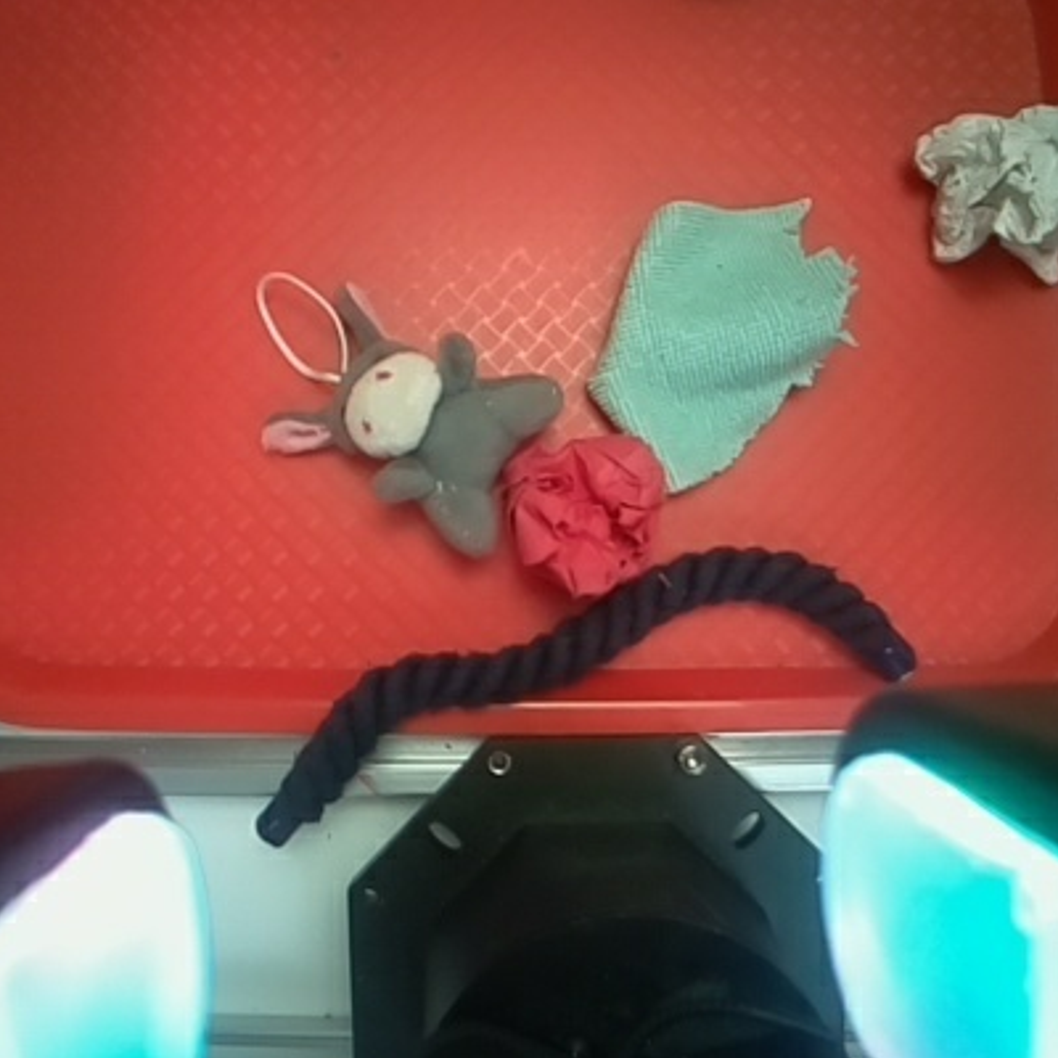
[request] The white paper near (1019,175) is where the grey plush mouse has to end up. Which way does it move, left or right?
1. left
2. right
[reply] 2. right
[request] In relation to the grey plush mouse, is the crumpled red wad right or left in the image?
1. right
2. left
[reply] 1. right
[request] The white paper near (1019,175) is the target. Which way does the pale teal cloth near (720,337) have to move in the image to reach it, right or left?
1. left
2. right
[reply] 2. right
